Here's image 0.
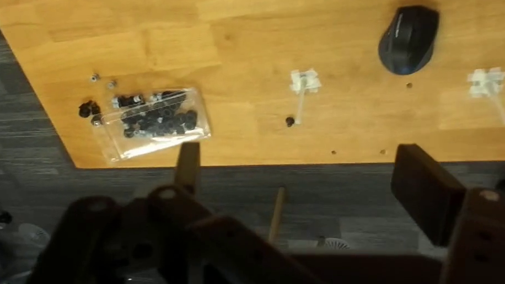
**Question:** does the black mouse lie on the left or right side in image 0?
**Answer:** right

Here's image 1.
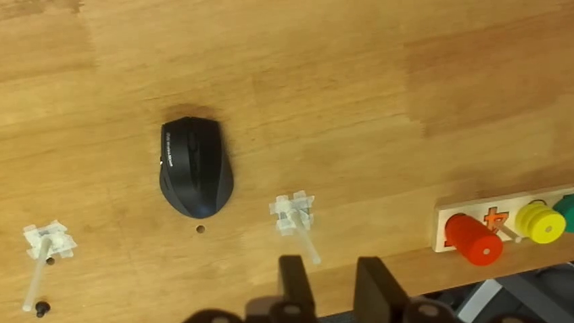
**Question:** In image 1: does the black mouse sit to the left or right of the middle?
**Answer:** left

